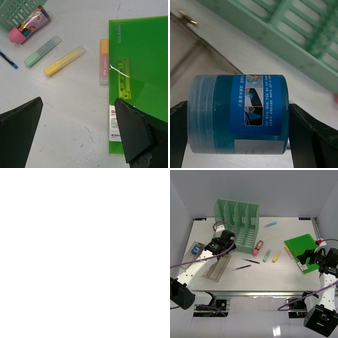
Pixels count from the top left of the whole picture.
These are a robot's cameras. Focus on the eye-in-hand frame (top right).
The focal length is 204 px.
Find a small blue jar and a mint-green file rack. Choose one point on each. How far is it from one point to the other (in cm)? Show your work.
Small blue jar: pixel (238, 113), depth ≈ 12.7 cm
Mint-green file rack: pixel (318, 21), depth ≈ 35.0 cm
Gap in the image plane ≈ 18.2 cm
Depth gap = 35.0 - 12.7 = 22.3 cm
Total distance = sqrt(gap in the image plane^2 + depth gap^2) = sqrt(18.2^2 + 22.3^2) = 28.8 cm
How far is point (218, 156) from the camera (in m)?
0.340
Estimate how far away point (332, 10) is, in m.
0.349
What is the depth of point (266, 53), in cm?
34.6
